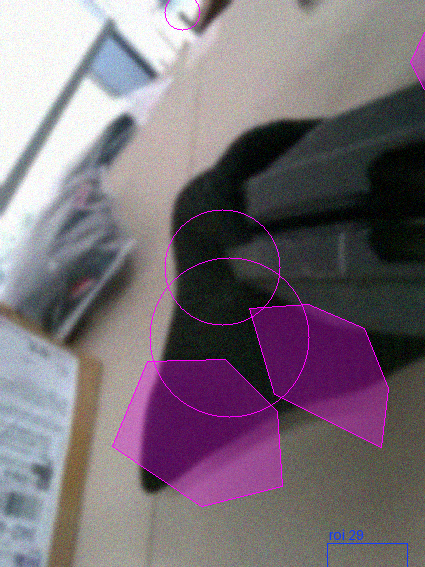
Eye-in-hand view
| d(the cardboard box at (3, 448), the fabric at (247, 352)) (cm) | 15 |
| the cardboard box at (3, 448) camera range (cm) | 20 |
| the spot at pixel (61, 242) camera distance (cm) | 33 |
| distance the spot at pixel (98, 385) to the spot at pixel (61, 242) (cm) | 13 |
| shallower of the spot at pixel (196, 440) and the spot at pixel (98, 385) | spot at pixel (196, 440) |
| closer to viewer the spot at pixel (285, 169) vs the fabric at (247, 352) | spot at pixel (285, 169) |
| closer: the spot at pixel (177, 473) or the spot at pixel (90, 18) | spot at pixel (177, 473) |
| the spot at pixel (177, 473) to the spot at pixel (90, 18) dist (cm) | 152 |
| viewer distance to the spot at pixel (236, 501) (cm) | 16 |
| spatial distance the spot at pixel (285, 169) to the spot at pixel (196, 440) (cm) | 11 |
